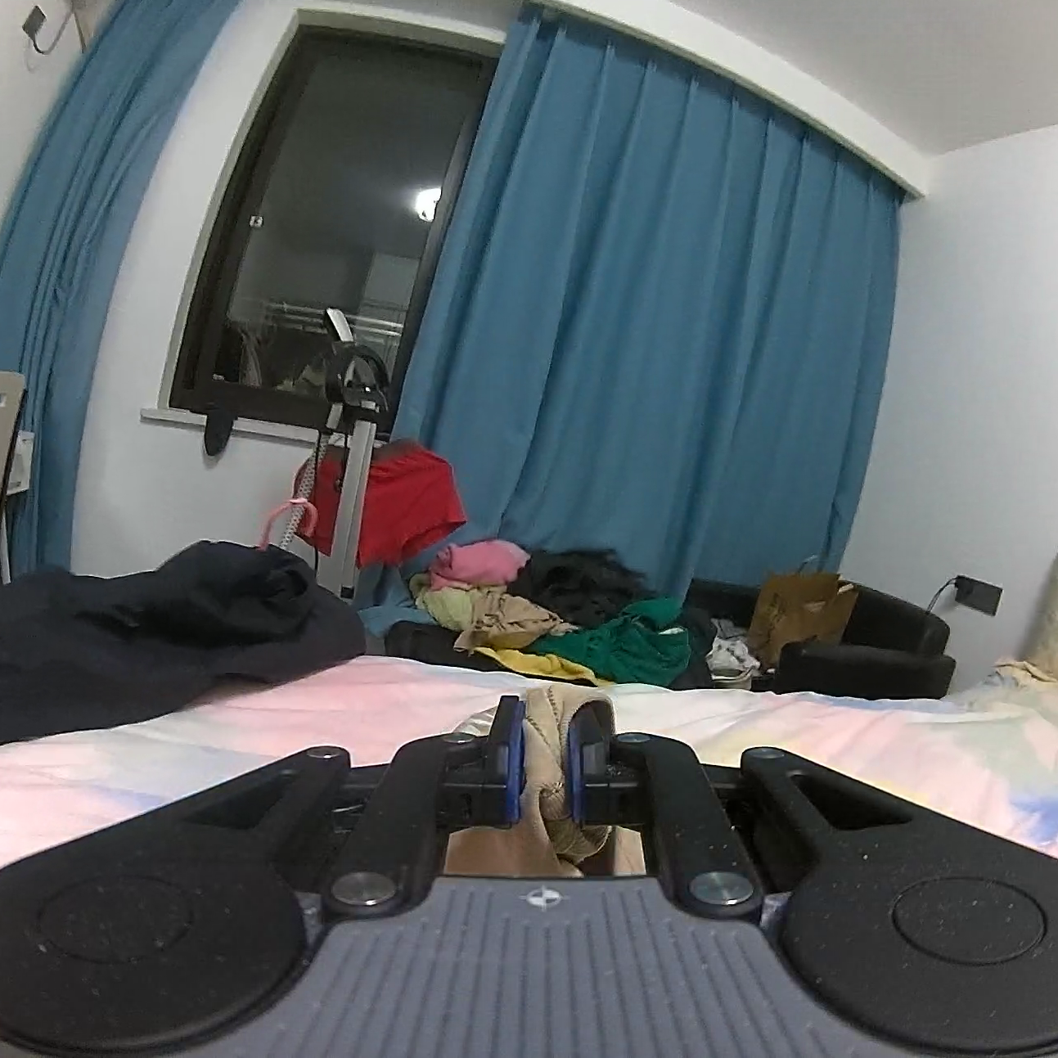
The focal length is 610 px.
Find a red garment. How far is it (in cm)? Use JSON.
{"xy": [414, 506], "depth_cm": 134.3}
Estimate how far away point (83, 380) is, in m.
1.312
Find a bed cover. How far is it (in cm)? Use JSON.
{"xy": [1037, 767], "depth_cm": 67.9}
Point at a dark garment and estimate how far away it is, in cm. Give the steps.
Position in the image: (582, 587)
Edges: (531, 557), (627, 605)
Apparent size = √((627 − 531)² + (605 − 557)²) = 107 px
True size ≈ 28.0 cm
Depth = focal length × true size ÷ apparent size = 610 × 28.0 ÷ 107 = 159.6 cm
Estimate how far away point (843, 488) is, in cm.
204.4
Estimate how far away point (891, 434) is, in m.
1.932
